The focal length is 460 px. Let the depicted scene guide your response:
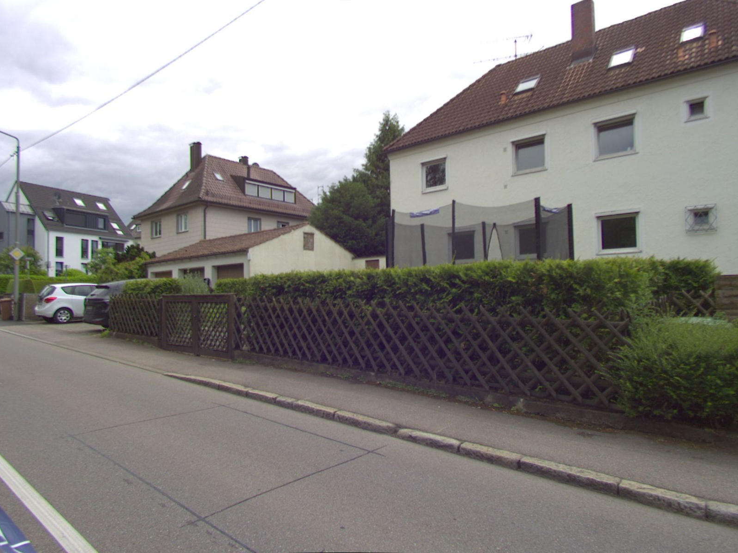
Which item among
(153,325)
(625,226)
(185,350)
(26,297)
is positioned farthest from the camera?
(26,297)

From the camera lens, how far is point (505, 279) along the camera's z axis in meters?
6.00

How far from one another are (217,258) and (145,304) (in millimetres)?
7050

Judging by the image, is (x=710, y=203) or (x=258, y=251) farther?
(x=258, y=251)

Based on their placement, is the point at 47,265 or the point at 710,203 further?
the point at 47,265

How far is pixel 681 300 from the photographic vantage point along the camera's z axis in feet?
22.9

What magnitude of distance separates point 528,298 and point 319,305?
357cm

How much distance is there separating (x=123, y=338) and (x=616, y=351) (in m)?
12.0

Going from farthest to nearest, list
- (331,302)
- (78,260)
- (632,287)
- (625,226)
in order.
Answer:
(78,260) > (625,226) > (331,302) > (632,287)

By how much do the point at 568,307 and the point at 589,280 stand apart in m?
0.38

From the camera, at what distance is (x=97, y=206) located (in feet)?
199

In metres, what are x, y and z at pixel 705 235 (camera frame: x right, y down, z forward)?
(8.97, -1.07, 12.71)

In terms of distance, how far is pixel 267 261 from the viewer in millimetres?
18091

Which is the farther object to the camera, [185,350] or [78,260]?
[78,260]

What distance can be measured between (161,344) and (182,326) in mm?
1389

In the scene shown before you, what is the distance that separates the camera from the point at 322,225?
23.0 metres

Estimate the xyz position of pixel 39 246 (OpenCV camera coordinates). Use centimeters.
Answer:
(-3781, -335, 5114)

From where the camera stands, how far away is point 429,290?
22.0ft

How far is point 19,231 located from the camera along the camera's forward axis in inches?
1967

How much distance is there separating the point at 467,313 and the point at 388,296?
1.52 metres

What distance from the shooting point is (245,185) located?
32.4 metres

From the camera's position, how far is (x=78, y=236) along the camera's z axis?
2130 inches

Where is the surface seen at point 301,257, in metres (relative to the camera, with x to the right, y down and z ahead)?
(-2.88, -0.78, 19.55)
